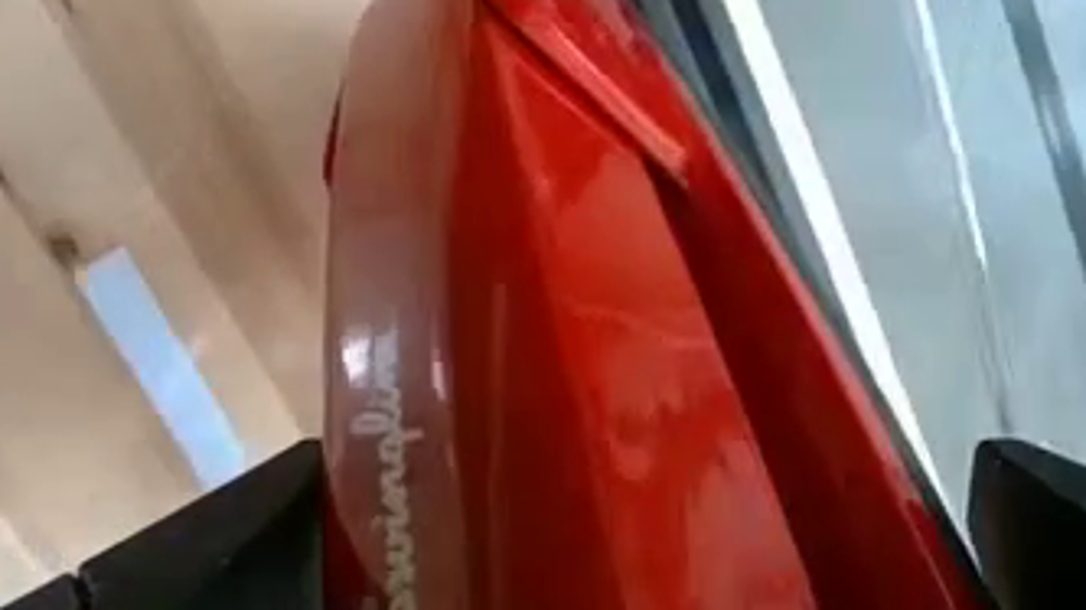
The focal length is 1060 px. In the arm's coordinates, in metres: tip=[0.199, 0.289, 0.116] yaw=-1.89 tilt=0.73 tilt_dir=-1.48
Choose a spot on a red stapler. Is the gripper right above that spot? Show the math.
Red stapler: pixel (591, 461)
Spot straight below the gripper: (256, 375)
Offset right in the picture ≈ -0.030 m (measured parallel to the ground, though from here the point appears right of the landing spot)
Offset up in the picture ≈ 0.011 m (measured parallel to the ground, though from here the point appears below the landing spot)
Picture right, in the arm's axes = (cos(yaw), sin(yaw)) = (cos(-1.89), sin(-1.89)) = (-0.314, -0.949)
Picture up, in the arm's axes = (-sin(yaw), cos(yaw)) = (0.949, -0.314)
Move = offset right · picture right + offset up · picture up = -0.030 · (-0.314, -0.949) + 0.011 · (0.949, -0.314) = (0.020, 0.025) m
Target = tip + move = (0.199, 0.289) + (0.020, 0.025) = (0.219, 0.314) m
Length of the move = √(0.020² + 0.025²) = 0.032 m
Lined up (within 0.02 m)? 0.032 ≥ 0.02, so no
